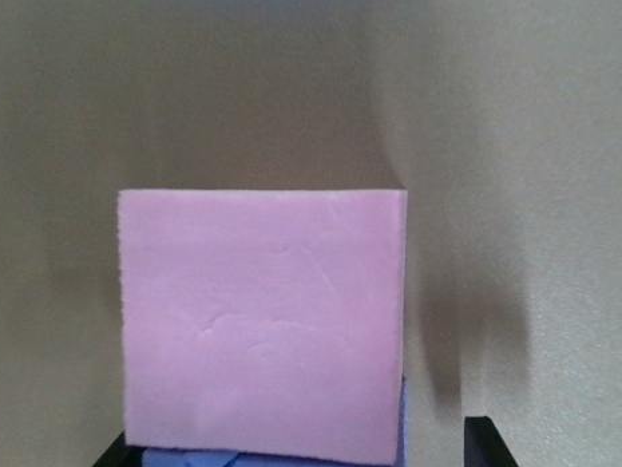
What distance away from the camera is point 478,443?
129 millimetres

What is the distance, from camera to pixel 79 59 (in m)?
0.18

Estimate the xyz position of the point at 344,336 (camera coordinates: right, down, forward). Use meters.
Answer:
(0.007, 0.021, 0.106)

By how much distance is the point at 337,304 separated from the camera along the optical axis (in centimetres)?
10.6

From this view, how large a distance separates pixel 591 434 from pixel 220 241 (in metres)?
0.13

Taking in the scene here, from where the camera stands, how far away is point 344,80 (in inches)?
6.41

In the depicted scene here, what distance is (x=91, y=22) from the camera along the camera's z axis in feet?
0.59

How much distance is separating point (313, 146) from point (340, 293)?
7.2cm

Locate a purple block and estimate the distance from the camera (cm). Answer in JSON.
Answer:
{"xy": [264, 324], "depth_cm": 11.0}

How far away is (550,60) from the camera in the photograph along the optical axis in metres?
0.15

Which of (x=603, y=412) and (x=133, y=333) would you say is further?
(x=603, y=412)

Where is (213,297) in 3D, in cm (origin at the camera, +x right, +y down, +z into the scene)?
(-2.1, 1.4, 11.1)

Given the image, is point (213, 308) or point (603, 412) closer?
point (213, 308)

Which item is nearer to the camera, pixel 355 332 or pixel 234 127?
pixel 355 332

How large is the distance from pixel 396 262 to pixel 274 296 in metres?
0.03

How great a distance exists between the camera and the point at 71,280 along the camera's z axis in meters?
0.19

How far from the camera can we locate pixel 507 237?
15.5cm

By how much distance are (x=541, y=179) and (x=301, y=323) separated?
91 mm
